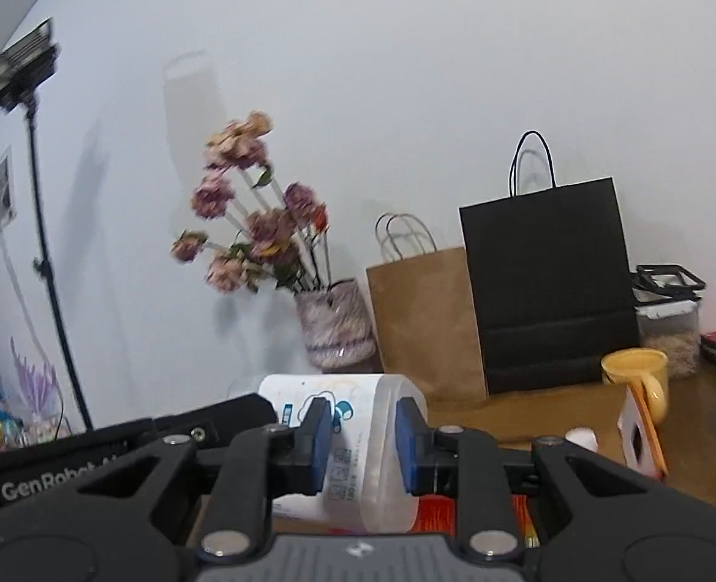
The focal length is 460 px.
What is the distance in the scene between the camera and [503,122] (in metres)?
0.744

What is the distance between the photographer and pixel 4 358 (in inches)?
77.14

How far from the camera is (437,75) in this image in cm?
77.9

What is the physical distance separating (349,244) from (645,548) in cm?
88.5

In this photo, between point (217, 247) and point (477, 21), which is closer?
point (477, 21)

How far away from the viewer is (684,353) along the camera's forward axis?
58.0 cm

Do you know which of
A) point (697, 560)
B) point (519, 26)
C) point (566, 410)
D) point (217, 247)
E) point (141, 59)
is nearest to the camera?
point (697, 560)

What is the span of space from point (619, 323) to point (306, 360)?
0.666 m

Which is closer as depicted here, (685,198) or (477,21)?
(685,198)

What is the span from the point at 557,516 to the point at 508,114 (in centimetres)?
79.2

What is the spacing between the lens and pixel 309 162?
929 millimetres

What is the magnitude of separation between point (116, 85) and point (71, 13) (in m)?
0.573

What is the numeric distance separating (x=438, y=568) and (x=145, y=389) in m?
1.474

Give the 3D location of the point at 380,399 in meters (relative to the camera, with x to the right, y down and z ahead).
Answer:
(0.007, 0.033, 0.136)

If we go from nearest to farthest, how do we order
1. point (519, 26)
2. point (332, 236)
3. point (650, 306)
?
point (650, 306), point (519, 26), point (332, 236)

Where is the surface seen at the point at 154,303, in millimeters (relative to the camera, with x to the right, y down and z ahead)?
(-587, 34, 1226)

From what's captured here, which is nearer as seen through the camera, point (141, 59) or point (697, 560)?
point (697, 560)

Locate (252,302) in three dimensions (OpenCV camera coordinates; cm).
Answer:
(-25.0, 2.6, 105.9)

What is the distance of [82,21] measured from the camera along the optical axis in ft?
4.055

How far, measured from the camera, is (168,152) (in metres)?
1.109

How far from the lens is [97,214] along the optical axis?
1298 millimetres

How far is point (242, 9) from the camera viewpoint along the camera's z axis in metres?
0.936

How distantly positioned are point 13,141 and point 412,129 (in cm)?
190.5
